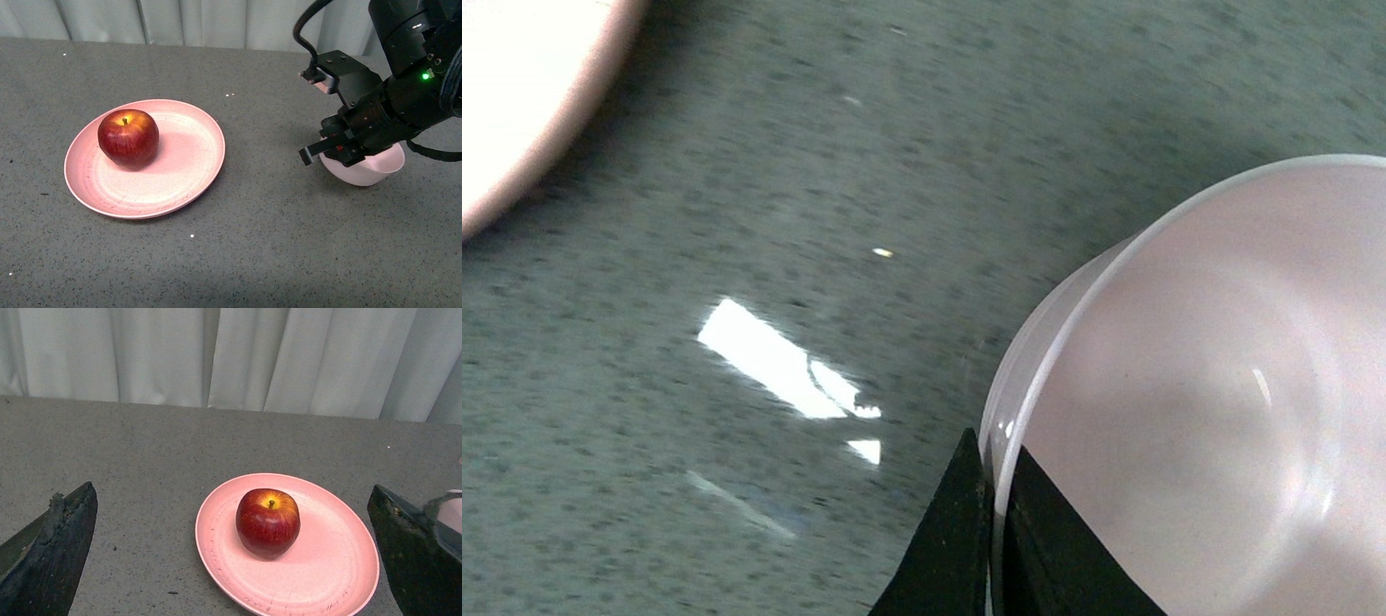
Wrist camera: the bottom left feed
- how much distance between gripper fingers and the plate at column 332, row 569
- Roughly 36.3 cm.
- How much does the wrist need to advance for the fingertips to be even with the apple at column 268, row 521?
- Still 19.4 cm.
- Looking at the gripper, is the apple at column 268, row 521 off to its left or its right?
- Should be right.
